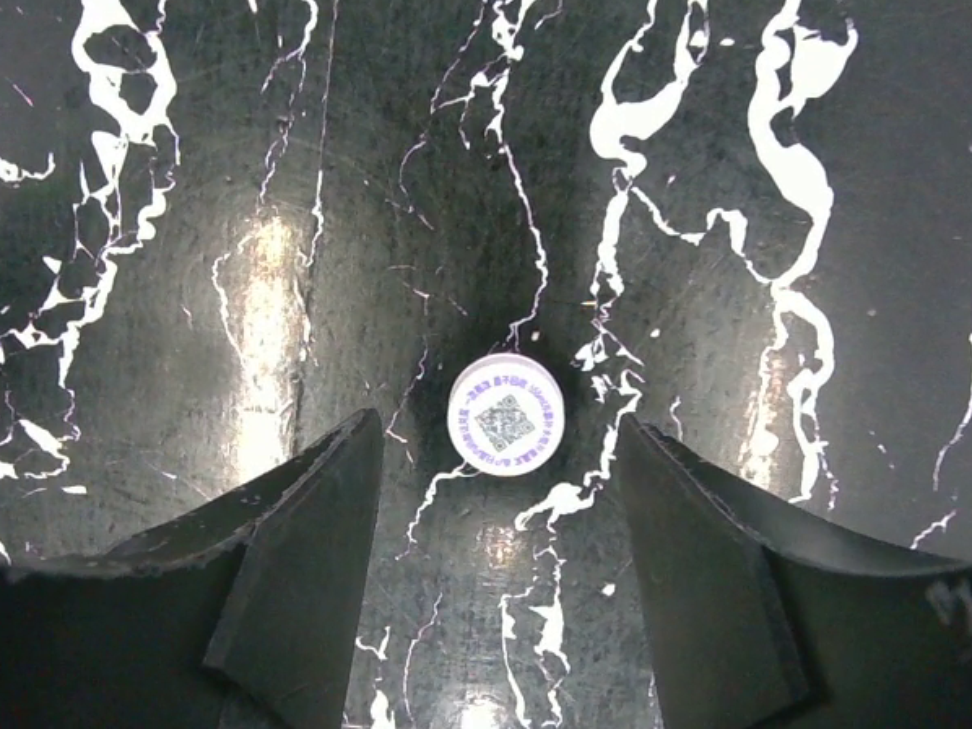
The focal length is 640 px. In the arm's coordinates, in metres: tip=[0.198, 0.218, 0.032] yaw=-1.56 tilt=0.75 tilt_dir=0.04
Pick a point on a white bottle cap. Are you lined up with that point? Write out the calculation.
White bottle cap: pixel (504, 402)
Spot straight below the gripper: (496, 417)
Gap right in the picture ≈ 0.002 m
Gap up in the picture ≈ 0.003 m
Picture right, in the arm's axes = (cos(yaw), sin(yaw)) = (cos(-1.56), sin(-1.56)) = (0.011, -1.000)
Picture up, in the arm's axes = (-sin(yaw), cos(yaw)) = (1.000, 0.011)
Move = gap right × picture right + gap up × picture up = 0.002 × (0.011, -1.000) + 0.003 × (1.000, 0.011) = (0.003, -0.002) m
New position = tip + move = (0.198, 0.218) + (0.003, -0.002) = (0.201, 0.216) m
Distance to move = √(0.003² + (-0.002)²) = 0.004 m
Lined up (within 0.02 m)? 0.004 < 0.02, so yes
